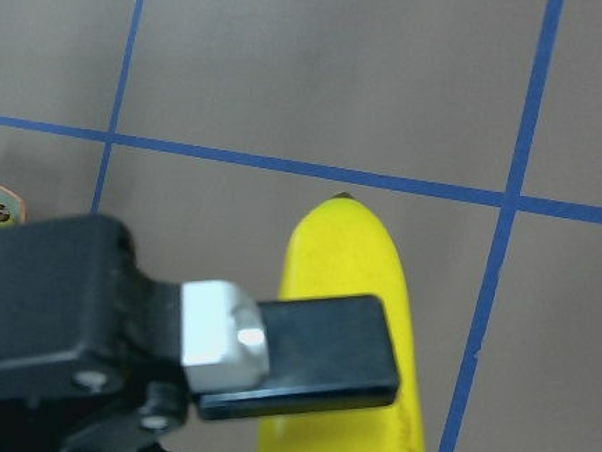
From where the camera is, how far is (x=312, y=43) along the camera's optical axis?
530mm

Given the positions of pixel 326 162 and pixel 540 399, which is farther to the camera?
pixel 326 162

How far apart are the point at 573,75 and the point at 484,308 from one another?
0.16 metres

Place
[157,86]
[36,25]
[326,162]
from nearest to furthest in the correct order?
[326,162] < [157,86] < [36,25]

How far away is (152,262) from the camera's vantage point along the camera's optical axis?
23.32 inches

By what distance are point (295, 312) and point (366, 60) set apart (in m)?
0.41

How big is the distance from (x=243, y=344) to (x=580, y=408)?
34.3 centimetres

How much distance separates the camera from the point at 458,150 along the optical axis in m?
0.45

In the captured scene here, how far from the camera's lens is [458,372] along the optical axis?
0.43 meters

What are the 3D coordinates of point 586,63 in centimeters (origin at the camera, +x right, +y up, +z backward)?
(17.8, 10.2, -41.8)

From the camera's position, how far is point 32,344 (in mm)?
93

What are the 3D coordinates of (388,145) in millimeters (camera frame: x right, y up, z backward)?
(64, 59, -481)

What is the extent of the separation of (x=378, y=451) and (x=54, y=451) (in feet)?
0.21

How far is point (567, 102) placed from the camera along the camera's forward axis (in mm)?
420

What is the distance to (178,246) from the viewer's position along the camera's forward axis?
22.75 inches

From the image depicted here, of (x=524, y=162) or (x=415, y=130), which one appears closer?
(x=524, y=162)

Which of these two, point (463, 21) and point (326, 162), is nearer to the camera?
point (463, 21)

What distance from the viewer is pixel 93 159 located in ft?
2.15

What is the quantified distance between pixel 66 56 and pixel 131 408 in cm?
67.0

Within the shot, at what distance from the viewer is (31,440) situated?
12.1cm

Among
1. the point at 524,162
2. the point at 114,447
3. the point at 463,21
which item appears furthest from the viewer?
the point at 463,21

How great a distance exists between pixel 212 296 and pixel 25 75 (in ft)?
2.36

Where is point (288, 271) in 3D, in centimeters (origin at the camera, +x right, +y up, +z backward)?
(-0.3, -1.3, -17.6)
